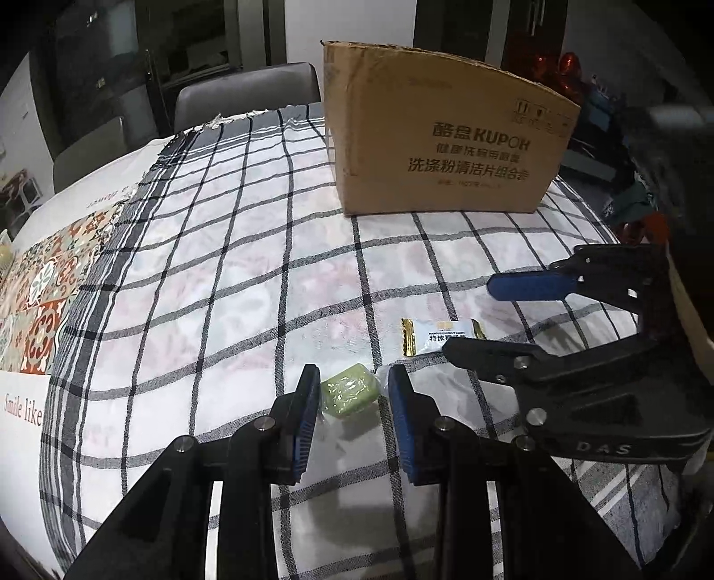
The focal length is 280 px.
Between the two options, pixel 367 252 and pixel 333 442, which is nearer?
pixel 333 442

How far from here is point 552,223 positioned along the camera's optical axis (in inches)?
10.37

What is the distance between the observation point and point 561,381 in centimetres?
7.7

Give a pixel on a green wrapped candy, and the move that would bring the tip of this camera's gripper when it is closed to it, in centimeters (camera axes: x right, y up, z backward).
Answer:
(349, 395), offset (-0.1, -0.4, 2.0)

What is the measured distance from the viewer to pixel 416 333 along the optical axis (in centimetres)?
16.9

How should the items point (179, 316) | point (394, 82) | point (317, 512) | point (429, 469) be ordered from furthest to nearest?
point (179, 316), point (394, 82), point (317, 512), point (429, 469)

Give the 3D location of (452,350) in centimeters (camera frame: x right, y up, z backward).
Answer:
(5.0, -2.4, -13.2)

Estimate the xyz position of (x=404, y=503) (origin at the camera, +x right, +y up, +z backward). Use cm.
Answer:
(2.7, -10.6, -11.6)

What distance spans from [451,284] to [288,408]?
6.16 inches

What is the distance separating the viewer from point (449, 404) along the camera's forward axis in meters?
0.148

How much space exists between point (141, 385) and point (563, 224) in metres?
0.463

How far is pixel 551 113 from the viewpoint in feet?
0.502

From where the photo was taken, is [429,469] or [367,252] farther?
[367,252]

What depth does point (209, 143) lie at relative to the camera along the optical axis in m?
0.384

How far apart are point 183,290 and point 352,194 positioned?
162 millimetres

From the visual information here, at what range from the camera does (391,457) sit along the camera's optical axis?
0.131 meters

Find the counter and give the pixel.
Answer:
(222,290)

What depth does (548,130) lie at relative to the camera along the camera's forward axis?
170mm

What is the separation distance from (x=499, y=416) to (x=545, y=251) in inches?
7.40
